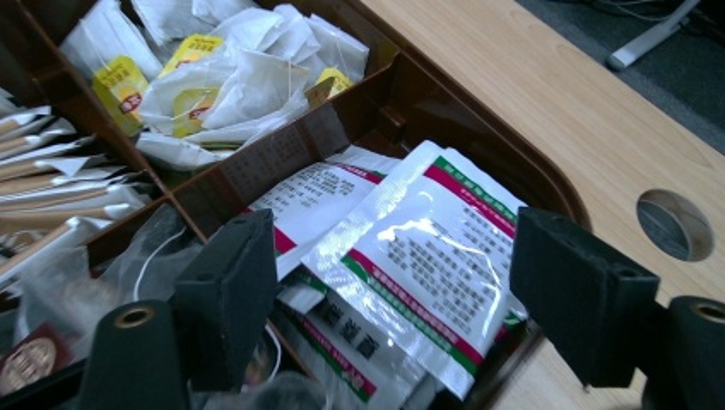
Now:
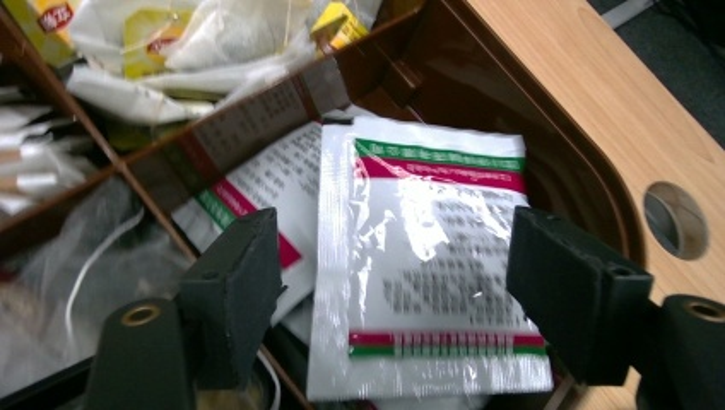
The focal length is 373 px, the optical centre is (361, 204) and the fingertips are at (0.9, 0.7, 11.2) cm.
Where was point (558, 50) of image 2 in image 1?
[539, 82]
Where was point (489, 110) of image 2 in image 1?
[467, 138]
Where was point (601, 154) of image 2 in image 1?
[554, 168]
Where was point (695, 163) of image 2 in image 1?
[691, 170]
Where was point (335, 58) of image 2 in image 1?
[335, 110]
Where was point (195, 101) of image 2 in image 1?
[222, 150]
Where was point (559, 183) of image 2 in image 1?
[530, 193]
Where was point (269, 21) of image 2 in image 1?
[277, 87]
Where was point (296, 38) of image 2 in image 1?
[293, 96]
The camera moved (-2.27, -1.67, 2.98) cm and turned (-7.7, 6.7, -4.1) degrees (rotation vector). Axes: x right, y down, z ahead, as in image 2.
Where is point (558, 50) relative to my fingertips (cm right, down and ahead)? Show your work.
Same point in image 1: (539, 82)
Lens distortion: small
Without the rotation = (539, 82) rotated by (7.7, -6.7, 4.1) degrees = (505, 43)
Disparity in x = 505 − 558 = -53 px
Pixels from centre = 505 − 361 = 144 px
Depth = (focal length × move right − pixels from centre × move ahead) / disparity = (373 × (-2.27) − 144 × 2.98) / (-53) = (-846.71 − 429.12) / (-53) = -1275.83 / (-53) = 24.1 cm
Right of the camera ≈ 12.8 cm
Down from the camera ≈ -10.1 cm
Offset = (right, down, depth) − fingertips = (12.8, -10.1, 24.1) − (0.9, 0.7, 11.2) = (11.9, -10.8, 12.9) cm
Would the fingertips close on that exact spot? no
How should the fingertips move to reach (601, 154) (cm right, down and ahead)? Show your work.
Same point in image 1: (554, 168)
Lens distortion: small
Without the rotation = (554, 168) rotated by (7.7, -6.7, 4.1) degrees = (508, 132)
Disparity in x = 508 − 601 = -93 px
Pixels from centre = 508 − 361 = 147 px
Depth = (focal length × move right − pixels from centre × move ahead) / disparity = (373 × (-2.27) − 147 × 2.98) / (-93) = (-846.71 − 438.06) / (-93) = -1284.77 / (-93) = 13.8 cm
Right of the camera = (x − centre x) × depth / focal length = (601 − 361) × 13.8 / 373 = 8.9 cm
Down from the camera = (y − centre y) × depth / focal length = (154 − 204) × 13.8 / 373 = -1.8 cm
Offset = (right, down, depth) − fingertips = (8.9, -1.8, 13.8) − (0.9, 0.7, 11.2) = (8.0, -2.5, 2.6) cm
Would the fingertips close on that exact spot? no
